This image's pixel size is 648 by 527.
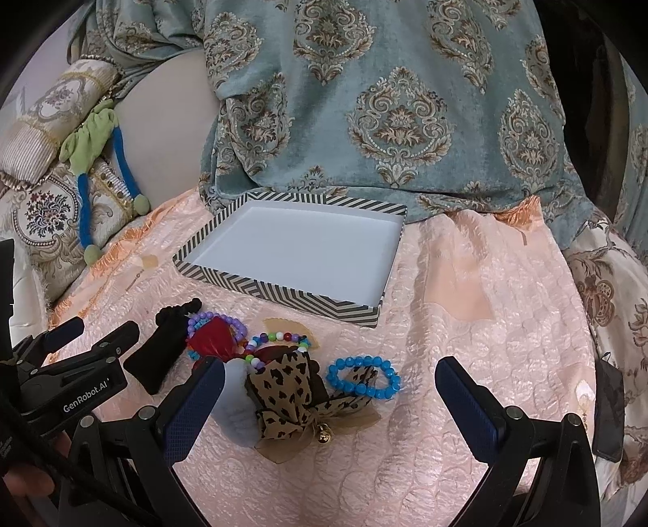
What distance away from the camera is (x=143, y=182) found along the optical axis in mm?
645

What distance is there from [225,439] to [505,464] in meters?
0.23

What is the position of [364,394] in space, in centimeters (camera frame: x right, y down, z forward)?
(3.4, 9.4, 20.5)

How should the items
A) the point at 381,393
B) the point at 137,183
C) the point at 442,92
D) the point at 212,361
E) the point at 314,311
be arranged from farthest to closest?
the point at 137,183
the point at 442,92
the point at 314,311
the point at 381,393
the point at 212,361

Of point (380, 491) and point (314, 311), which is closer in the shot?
point (380, 491)

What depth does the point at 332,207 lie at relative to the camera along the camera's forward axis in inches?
17.11

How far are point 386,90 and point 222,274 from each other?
0.46m

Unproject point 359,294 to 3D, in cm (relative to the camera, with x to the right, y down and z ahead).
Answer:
(4.1, 0.8, 30.7)

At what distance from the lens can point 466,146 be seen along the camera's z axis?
1.226ft

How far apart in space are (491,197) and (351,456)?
533mm

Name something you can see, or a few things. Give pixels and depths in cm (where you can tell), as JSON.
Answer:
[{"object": "pink quilted cover", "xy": [486, 324], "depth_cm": 24.8}, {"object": "purple bead bracelet", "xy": [235, 324]}, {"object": "blue bead bracelet", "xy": [363, 379]}, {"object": "black scrunchie", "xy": [162, 352], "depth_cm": 23.3}, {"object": "leopard-print bow", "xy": [290, 395], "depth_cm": 16.2}, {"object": "shallow striped tray", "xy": [284, 294], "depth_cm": 28.5}]

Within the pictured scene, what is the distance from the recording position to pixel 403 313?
11.12 inches

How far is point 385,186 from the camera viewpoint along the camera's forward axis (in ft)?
1.50

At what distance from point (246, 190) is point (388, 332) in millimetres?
467

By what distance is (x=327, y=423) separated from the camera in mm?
190

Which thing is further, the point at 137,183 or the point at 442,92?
the point at 137,183

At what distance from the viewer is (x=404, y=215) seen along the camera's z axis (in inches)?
15.60

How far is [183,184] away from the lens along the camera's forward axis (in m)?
0.64
